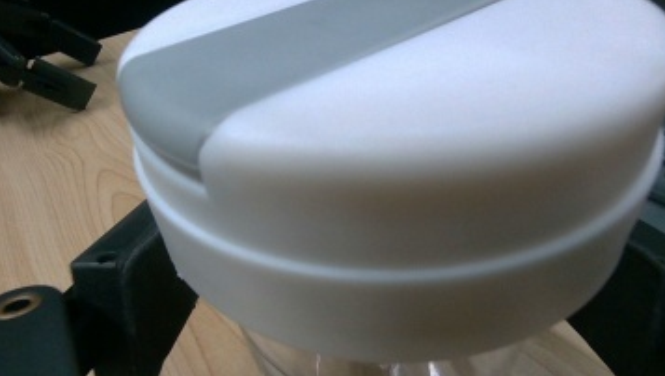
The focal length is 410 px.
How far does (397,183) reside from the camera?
40 millimetres

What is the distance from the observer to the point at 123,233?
7.0cm

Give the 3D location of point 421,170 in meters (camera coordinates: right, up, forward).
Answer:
(0.009, 0.002, 0.039)

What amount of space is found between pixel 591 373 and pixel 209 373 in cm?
12.6

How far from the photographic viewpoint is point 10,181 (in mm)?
236

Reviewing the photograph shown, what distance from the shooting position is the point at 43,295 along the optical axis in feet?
0.201

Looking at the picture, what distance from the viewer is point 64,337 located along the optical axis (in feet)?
0.175

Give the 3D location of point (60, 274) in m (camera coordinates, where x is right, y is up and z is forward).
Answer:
(-0.122, -0.039, 0.178)

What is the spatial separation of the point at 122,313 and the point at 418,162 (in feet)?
0.173

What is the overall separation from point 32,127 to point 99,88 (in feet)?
0.208

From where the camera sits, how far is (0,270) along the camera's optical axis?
0.600 ft

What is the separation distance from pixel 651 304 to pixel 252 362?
0.386 feet

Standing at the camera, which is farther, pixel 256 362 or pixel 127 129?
pixel 127 129

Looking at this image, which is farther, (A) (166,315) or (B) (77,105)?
(B) (77,105)

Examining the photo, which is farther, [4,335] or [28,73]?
[28,73]

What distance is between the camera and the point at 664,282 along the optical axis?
0.203 ft

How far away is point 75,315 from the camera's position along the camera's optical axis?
63 millimetres

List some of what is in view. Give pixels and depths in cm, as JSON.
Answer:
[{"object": "jar", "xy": [399, 149], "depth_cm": 4.0}]
